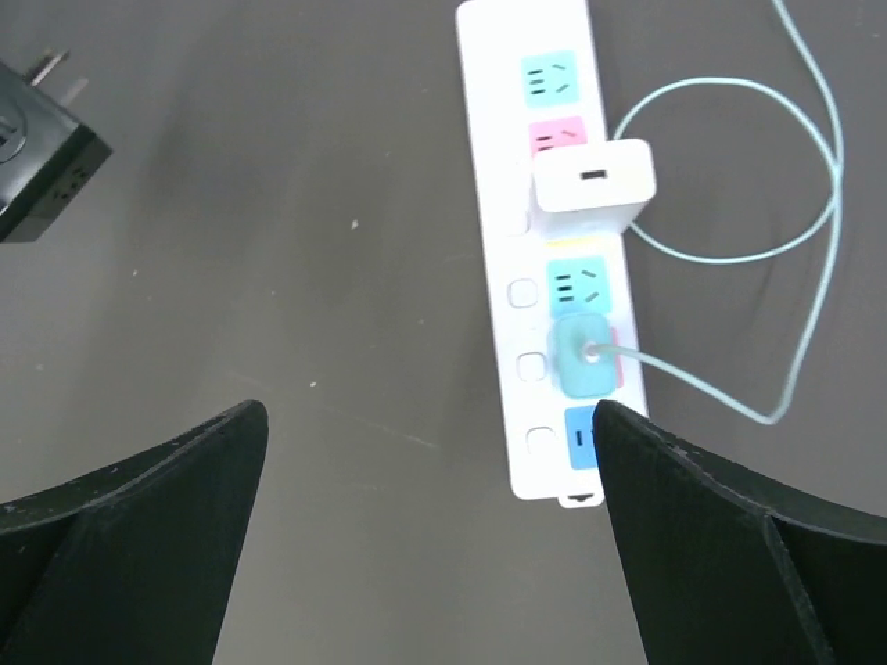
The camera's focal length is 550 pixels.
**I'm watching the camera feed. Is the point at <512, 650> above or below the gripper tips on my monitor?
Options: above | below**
below

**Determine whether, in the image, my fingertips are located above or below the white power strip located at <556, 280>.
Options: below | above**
below

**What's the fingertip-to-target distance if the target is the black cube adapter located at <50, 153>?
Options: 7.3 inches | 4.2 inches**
7.3 inches

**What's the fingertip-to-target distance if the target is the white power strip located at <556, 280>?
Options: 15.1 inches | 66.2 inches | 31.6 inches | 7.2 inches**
7.2 inches

